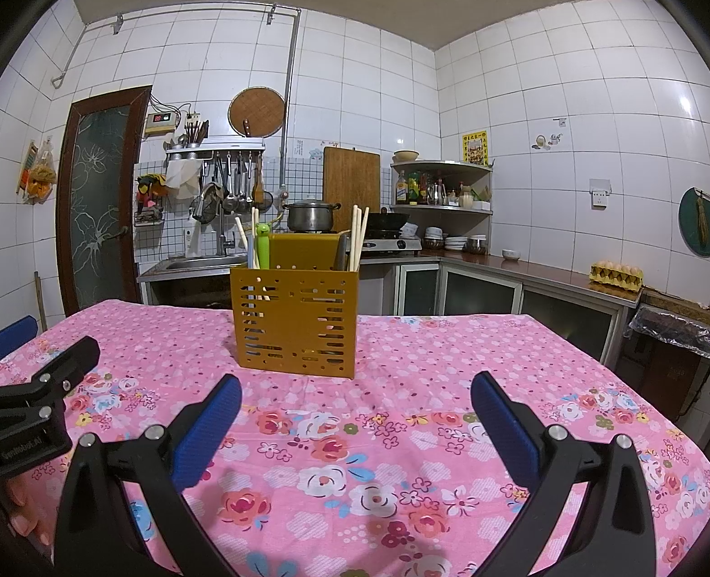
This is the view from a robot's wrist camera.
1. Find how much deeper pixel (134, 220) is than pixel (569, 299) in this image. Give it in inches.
About 13 inches.
